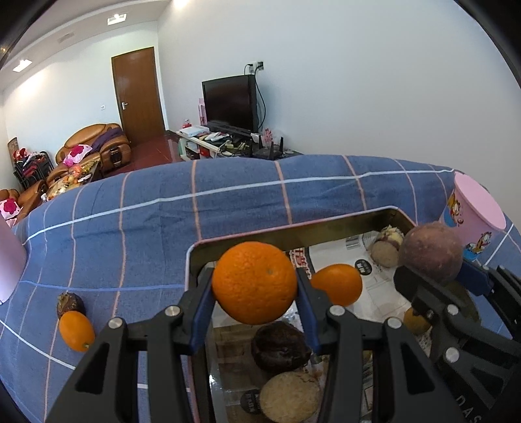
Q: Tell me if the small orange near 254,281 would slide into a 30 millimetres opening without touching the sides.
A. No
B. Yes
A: A.
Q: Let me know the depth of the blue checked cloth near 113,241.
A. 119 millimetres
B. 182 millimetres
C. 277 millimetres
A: B.
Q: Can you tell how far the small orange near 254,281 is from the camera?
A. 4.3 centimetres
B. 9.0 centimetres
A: B.
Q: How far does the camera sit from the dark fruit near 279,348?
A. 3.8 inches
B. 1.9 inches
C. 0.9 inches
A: A.
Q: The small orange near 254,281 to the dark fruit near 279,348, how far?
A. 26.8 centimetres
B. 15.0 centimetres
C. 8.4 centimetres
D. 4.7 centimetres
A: D.
